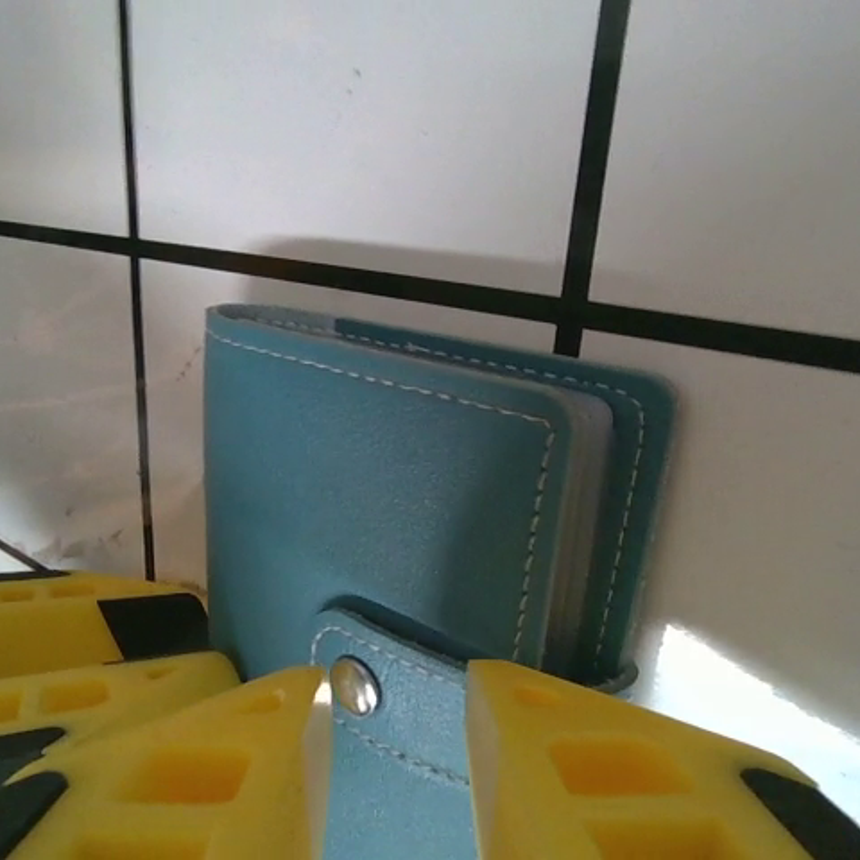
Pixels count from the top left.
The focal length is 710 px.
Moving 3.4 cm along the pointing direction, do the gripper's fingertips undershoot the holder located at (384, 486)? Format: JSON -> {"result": false}
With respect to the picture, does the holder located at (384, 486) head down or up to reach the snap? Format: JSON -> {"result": "down"}
